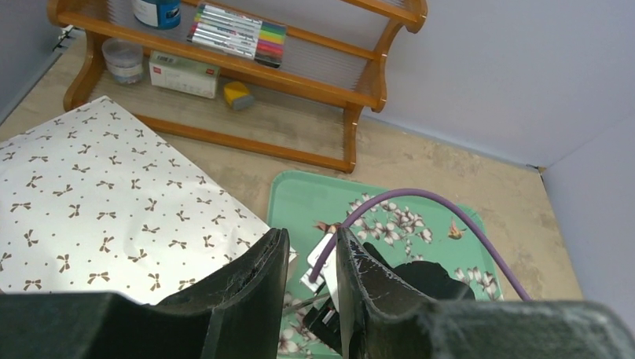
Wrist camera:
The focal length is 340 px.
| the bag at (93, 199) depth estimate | 37 cm |
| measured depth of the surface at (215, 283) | 8 cm |
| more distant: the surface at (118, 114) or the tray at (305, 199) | the tray at (305, 199) |
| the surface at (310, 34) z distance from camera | 61 cm |
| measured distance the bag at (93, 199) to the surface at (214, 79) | 31 cm |
